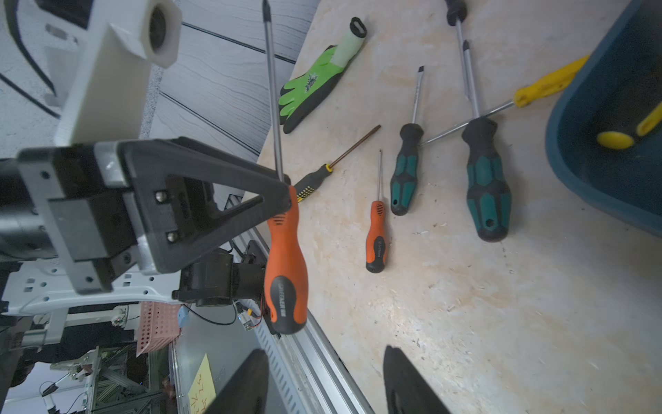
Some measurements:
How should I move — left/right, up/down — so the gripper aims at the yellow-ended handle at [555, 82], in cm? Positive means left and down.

[-18.5, -9.7]

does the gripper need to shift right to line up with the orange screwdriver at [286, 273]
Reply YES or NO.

NO

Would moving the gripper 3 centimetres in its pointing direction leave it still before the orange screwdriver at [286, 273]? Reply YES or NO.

YES

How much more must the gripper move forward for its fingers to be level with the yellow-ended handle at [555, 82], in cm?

15.6

